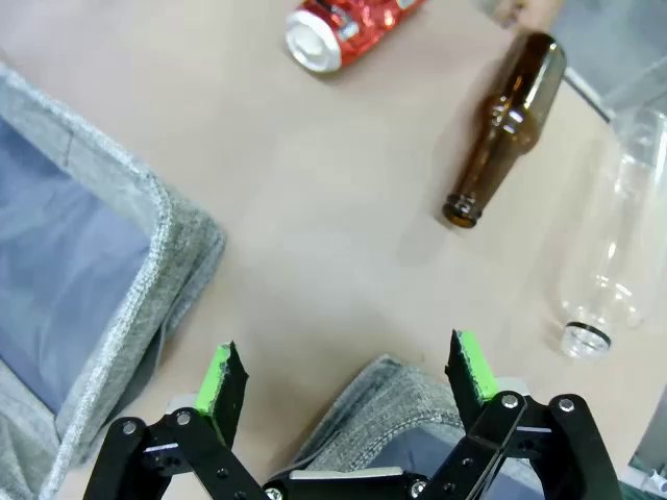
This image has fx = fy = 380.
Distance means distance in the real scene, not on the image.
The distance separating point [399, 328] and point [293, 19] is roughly 0.23 meters.
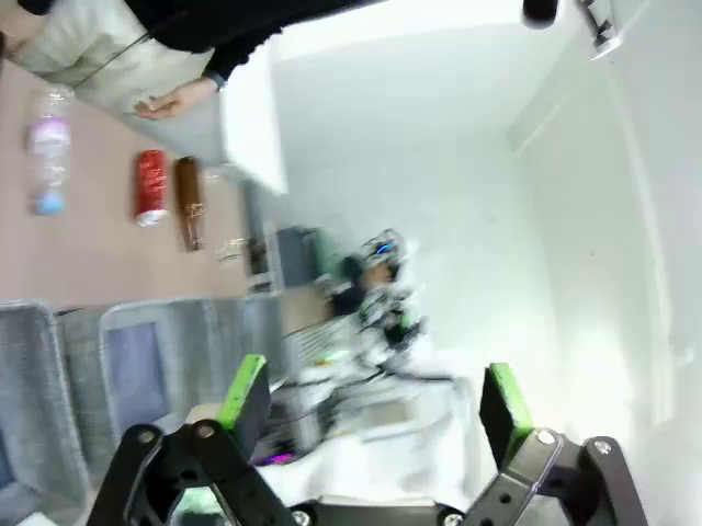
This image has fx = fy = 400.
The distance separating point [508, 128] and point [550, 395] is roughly 2.32 meters.
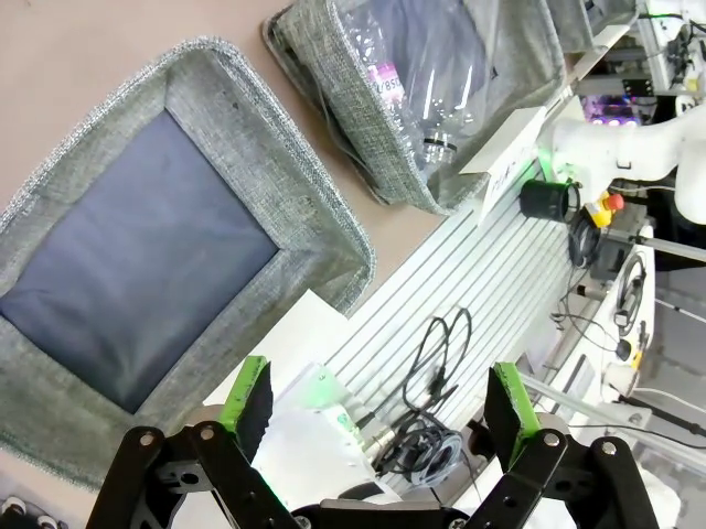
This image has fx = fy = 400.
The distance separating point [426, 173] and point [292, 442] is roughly 0.40 meters.
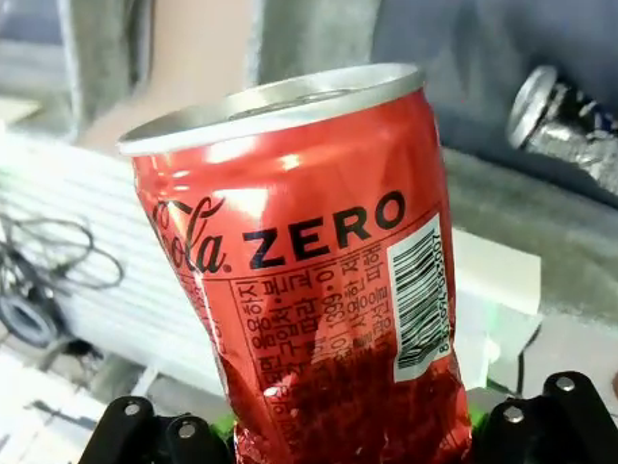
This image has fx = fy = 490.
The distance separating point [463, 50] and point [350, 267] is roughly 0.23 meters.
